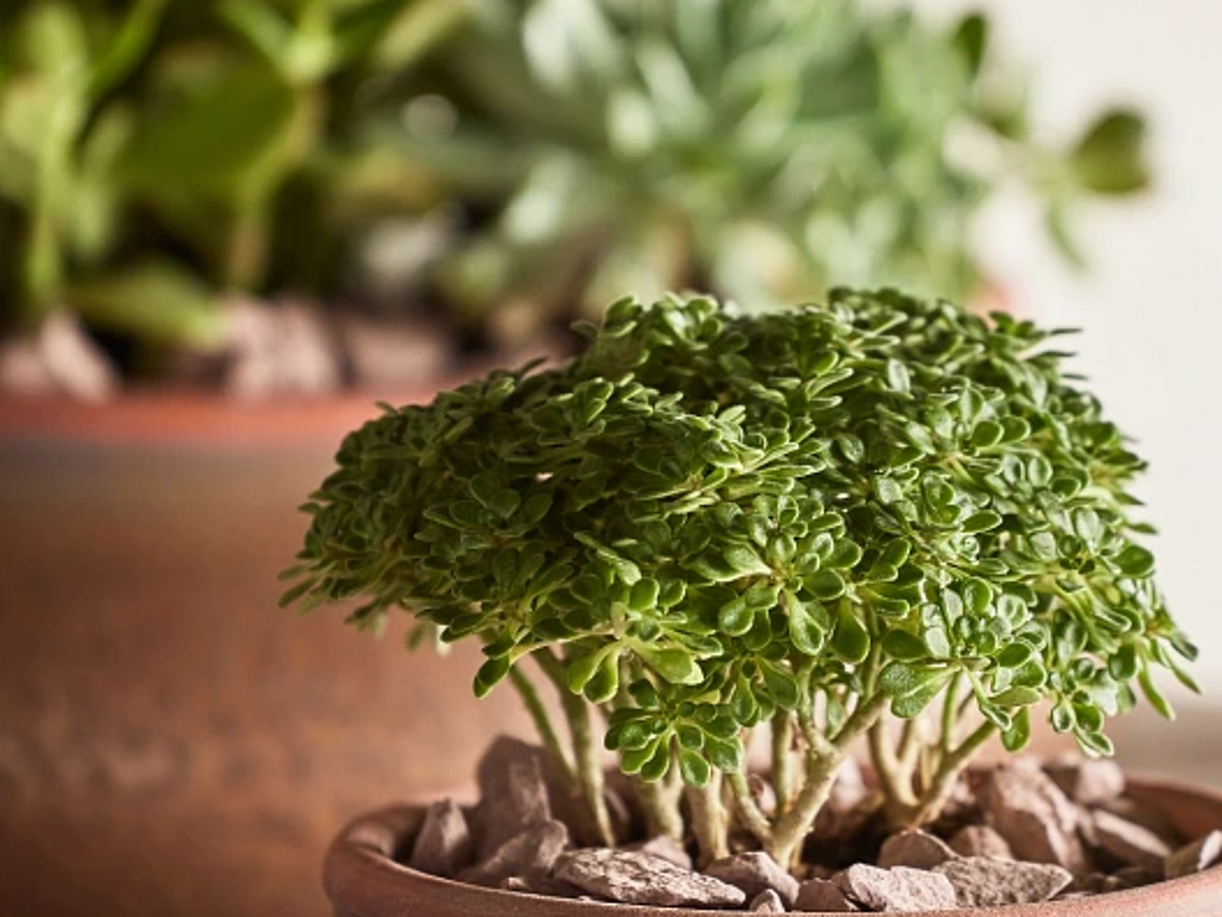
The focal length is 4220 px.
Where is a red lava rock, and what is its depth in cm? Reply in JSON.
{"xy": [642, 881], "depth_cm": 85.6}
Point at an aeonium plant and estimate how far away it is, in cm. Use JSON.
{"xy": [767, 561], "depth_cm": 82.9}
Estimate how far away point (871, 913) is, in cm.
83.3
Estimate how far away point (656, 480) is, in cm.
83.1
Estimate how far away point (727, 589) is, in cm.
83.6
